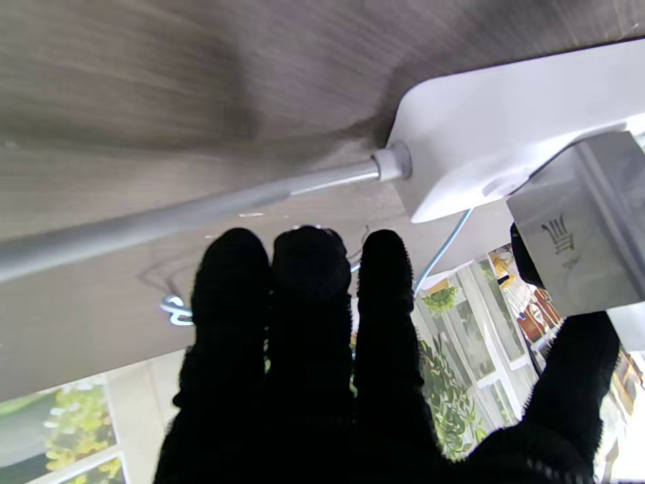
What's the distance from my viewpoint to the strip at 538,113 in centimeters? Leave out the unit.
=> 10.5
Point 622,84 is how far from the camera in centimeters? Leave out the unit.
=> 11.3
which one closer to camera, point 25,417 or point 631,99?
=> point 631,99
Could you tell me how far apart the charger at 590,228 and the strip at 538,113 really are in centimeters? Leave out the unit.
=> 4.2
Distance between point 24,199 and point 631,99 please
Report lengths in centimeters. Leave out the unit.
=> 18.0
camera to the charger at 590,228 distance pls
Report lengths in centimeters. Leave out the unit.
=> 11.2
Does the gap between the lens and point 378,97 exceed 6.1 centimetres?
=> Yes.
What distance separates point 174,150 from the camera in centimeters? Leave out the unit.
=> 9.8
